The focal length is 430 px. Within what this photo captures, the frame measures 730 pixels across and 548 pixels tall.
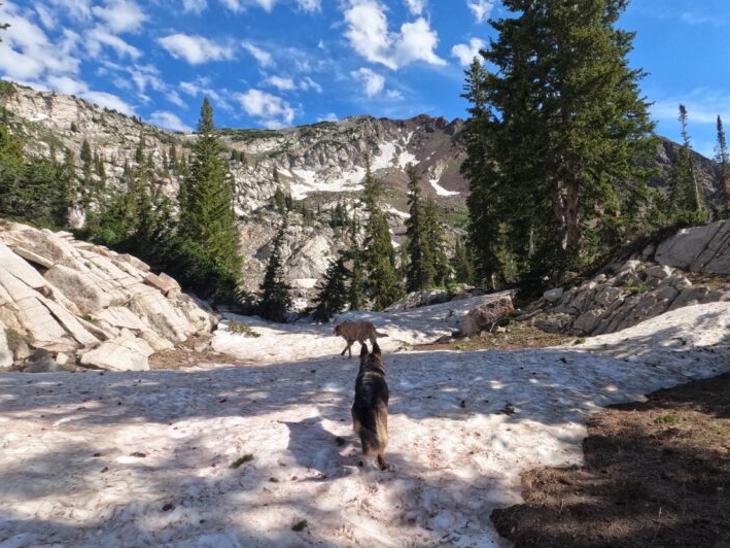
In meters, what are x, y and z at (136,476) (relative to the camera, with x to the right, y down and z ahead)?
(-2.48, 2.24, 5.06)

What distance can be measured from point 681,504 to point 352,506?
3674 mm

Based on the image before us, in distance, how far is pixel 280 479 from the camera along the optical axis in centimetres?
526

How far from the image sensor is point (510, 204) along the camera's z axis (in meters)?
25.3

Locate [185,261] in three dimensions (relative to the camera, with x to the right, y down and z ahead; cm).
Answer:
(-1266, -96, 3263)

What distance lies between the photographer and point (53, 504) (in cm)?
436

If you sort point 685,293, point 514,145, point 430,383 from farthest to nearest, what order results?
point 514,145
point 685,293
point 430,383

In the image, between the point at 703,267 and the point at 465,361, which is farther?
the point at 703,267

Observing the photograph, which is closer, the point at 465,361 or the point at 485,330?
the point at 465,361

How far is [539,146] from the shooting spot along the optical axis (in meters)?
22.1

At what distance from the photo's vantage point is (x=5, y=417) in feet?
21.8

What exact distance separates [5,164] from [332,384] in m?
28.7

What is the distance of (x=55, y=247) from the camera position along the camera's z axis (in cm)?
1907

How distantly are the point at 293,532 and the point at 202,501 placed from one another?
1.06m

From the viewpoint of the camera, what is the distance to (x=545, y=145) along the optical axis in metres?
21.9

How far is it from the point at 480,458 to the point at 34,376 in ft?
29.9

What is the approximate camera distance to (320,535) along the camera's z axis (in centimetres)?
432

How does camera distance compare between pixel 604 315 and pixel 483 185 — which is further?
pixel 483 185

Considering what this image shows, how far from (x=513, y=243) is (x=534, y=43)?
70.8 ft

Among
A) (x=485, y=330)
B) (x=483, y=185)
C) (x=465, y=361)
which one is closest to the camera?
(x=465, y=361)

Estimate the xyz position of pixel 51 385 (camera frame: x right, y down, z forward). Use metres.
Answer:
(-5.83, 2.11, 8.80)

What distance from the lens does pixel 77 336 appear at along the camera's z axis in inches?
575

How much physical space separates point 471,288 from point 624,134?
1677 cm
